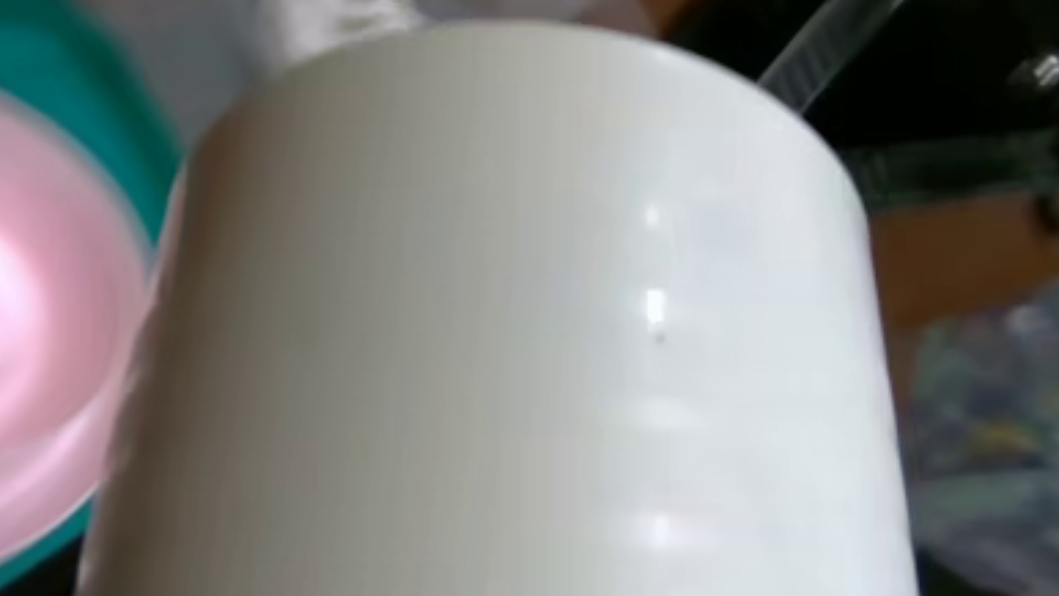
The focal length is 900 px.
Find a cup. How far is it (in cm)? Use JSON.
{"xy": [495, 366], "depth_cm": 6.3}
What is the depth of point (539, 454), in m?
0.061
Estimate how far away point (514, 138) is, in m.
0.071
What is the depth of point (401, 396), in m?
0.063
